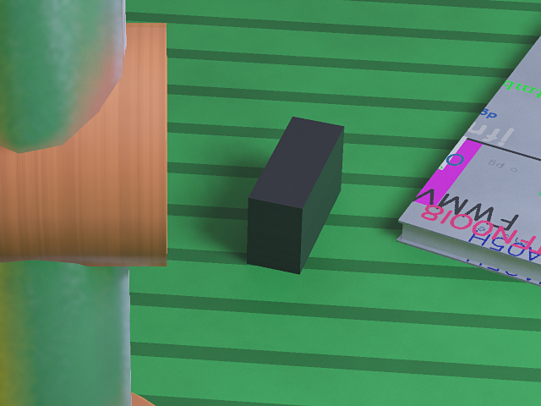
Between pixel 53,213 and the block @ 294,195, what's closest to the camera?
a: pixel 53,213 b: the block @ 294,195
a
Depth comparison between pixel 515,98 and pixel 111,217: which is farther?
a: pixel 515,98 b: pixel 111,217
a
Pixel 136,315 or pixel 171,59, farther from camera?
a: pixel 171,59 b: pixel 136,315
a
